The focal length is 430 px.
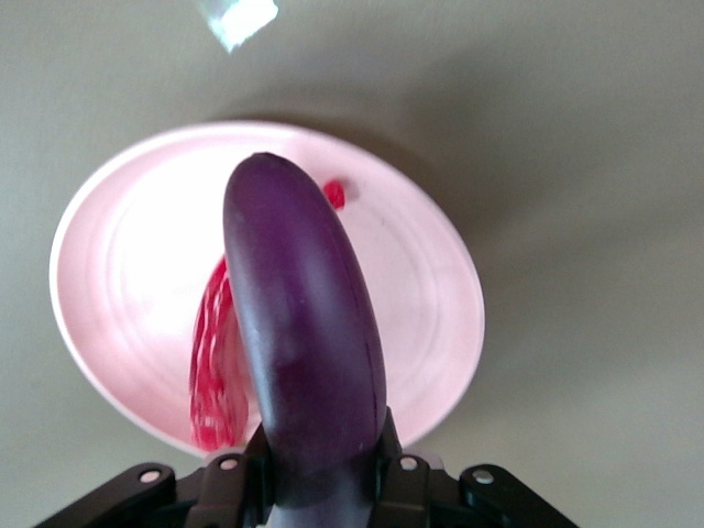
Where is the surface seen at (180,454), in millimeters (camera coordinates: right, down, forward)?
(-120, 128, 291)

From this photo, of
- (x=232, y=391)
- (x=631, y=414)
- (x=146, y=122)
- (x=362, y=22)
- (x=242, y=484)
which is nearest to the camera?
(x=242, y=484)

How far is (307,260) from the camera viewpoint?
4.04 inches

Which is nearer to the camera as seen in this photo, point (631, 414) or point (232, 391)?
point (232, 391)

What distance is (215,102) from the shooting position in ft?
0.57

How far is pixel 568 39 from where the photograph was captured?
0.16 m

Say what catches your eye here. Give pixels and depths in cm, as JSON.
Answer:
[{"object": "purple eggplant", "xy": [303, 330], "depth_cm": 10.4}, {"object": "red chili pepper", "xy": [216, 363], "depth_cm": 20.6}, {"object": "pink plate", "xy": [430, 276], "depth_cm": 19.6}]

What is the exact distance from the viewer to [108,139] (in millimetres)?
184

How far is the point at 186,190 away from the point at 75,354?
0.322 feet

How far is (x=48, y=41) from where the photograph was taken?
0.17 meters

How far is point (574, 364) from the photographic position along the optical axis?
0.24m

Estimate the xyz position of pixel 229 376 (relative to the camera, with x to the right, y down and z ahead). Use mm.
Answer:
(-63, 54, 212)

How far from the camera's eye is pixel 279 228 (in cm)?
10.2

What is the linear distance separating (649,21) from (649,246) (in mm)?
98

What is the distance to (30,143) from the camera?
0.19 m

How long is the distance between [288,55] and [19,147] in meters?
0.13

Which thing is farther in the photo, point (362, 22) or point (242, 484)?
point (362, 22)

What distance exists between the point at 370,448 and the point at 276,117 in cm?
13.3
